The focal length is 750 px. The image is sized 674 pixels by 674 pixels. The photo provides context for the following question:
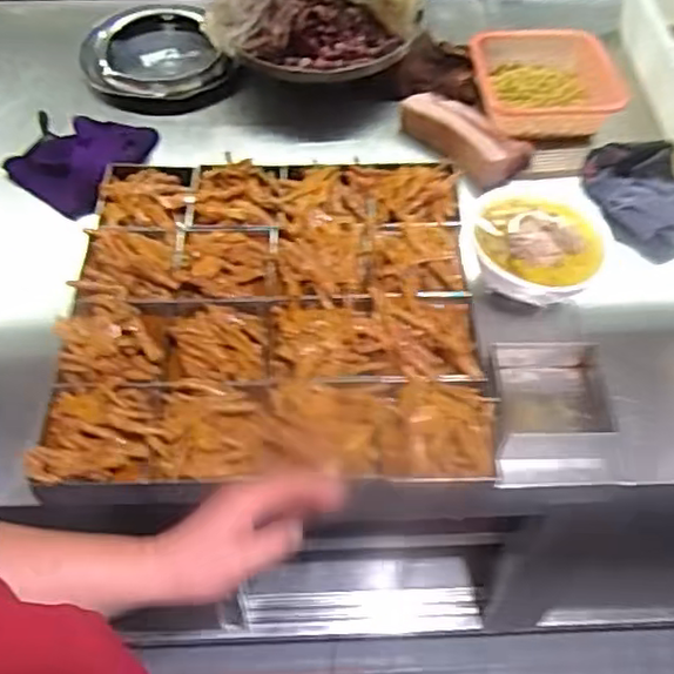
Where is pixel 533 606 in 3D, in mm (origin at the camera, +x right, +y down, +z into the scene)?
(356, 487, 1350)

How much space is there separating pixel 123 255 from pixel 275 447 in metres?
0.341

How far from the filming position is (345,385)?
33.19 inches

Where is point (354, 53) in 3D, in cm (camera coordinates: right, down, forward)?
(2.6, -43.9, 116.8)

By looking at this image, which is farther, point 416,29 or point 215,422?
point 416,29

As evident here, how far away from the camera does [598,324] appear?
3.209ft

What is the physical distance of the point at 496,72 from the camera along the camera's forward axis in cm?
123.6

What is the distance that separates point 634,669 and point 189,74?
4.557 feet

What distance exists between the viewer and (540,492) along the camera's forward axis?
0.842 m

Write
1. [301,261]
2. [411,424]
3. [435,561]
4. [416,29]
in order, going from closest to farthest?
[411,424] < [301,261] < [416,29] < [435,561]

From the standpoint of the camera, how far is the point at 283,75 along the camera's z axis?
117.7 cm

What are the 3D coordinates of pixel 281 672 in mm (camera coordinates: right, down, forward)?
(-113, 677, 1504)

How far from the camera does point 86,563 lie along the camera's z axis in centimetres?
54.7

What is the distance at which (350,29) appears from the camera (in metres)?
1.189

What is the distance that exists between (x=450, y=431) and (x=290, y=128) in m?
0.636

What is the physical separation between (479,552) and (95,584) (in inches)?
38.64

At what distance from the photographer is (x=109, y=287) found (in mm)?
941

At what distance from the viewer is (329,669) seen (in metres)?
1.503

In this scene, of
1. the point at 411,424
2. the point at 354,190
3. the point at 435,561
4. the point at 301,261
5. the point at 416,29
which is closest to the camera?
the point at 411,424

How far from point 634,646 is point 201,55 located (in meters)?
1.380

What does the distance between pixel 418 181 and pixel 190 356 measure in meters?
0.379

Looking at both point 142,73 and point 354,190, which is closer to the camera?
point 354,190

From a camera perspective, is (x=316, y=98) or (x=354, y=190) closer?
(x=354, y=190)
